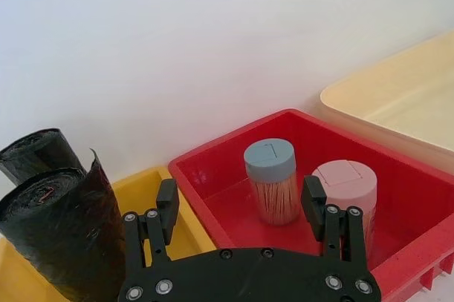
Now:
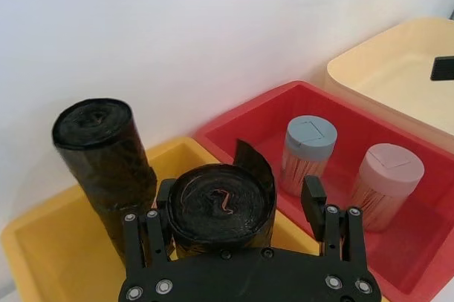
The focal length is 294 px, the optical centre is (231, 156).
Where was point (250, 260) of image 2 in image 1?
on the gripper
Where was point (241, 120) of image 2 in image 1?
[219, 150]
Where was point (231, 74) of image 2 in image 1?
[201, 107]
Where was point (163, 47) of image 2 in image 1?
[118, 89]
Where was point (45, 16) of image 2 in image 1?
[11, 75]
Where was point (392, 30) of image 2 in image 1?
[420, 46]
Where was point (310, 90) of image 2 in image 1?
[298, 117]
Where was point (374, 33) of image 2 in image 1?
[395, 53]
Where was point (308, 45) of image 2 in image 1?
[297, 74]
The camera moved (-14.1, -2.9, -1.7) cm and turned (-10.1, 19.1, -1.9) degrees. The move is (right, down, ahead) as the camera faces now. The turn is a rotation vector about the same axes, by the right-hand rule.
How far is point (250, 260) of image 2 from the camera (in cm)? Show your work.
Same point in image 1: it moves with the camera, so can't triangulate
Depth by eye ≈ 11.6 cm
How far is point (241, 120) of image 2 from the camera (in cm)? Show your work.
Same point in image 1: (219, 150)
Lens distortion: small
Corrected for the turn = (219, 150) rotated by (10.1, -19.1, 1.9) degrees = (115, 92)
Shift in x = 115 − 241 = -126 px
Pixels from centre = 115 − 231 = -116 px
Depth = (focal length × move right − pixels from centre × move ahead) ÷ shift = (294 × (-14.1) − (-116) × (-1.7)) ÷ (-126) = (-4145.4 − 197.2) ÷ (-126) = -4342.6 ÷ (-126) = 34.5 cm
